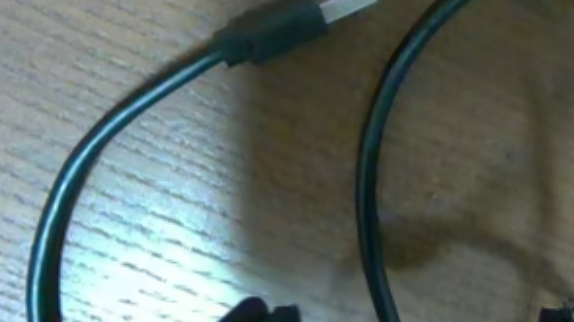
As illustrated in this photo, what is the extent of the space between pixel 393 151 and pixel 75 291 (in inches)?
3.04

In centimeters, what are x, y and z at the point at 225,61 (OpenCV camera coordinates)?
(-1.3, -2.2, 14.5)

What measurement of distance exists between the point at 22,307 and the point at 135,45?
0.063 metres

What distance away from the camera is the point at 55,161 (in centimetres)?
15.2

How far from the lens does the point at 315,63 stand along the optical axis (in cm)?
14.7

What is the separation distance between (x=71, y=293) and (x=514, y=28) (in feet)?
0.387

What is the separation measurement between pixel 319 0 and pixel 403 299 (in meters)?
0.073

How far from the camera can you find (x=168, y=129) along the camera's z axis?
0.150m

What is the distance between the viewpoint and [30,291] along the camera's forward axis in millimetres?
154

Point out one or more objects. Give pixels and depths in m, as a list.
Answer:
- USB plug (323, 8): 0.144 m

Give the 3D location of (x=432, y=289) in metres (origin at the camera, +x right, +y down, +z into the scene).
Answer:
(0.035, 0.031, 0.152)

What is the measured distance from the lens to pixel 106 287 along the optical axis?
0.155 metres

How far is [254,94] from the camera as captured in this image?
14.8 centimetres

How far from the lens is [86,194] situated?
0.500 feet

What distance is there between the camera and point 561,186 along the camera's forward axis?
0.148 m
